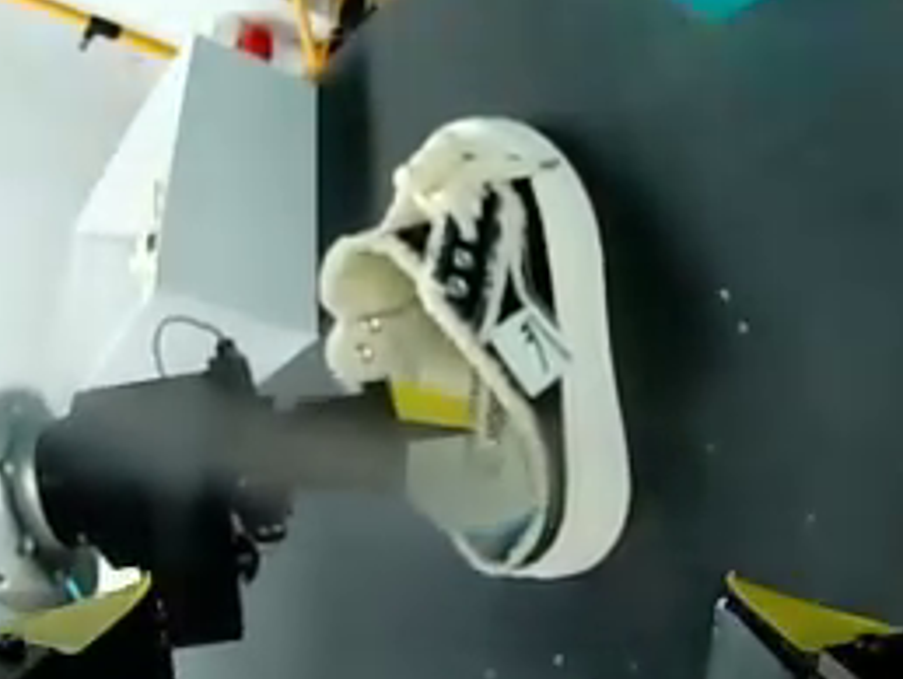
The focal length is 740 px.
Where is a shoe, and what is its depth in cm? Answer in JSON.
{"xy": [467, 302], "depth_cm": 31.0}
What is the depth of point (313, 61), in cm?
218.3
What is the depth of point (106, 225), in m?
0.851
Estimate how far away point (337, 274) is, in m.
0.328
